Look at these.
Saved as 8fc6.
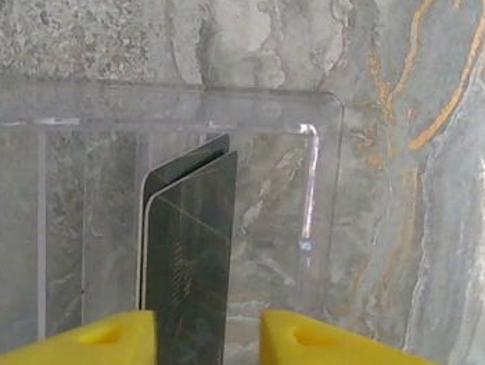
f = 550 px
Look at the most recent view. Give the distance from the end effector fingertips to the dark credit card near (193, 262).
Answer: 26 millimeters
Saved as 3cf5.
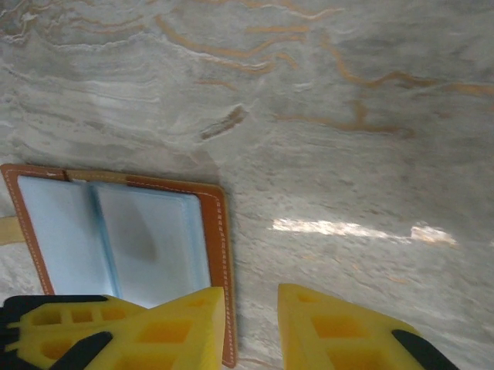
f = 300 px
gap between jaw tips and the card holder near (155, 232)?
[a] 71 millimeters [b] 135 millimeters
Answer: a
